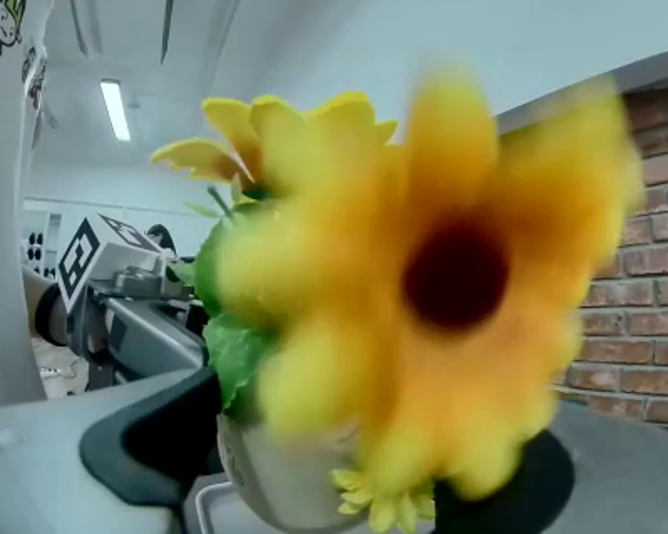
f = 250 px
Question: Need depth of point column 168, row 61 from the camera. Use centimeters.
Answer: 163.1 cm.

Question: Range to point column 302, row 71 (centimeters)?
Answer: 122.3 cm.

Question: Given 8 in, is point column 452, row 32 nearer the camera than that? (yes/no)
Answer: No.

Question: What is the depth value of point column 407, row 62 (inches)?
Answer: 25.1 in.

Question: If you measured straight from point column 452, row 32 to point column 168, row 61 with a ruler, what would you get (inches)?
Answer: 98.1 in.

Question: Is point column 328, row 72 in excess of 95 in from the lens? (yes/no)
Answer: No.

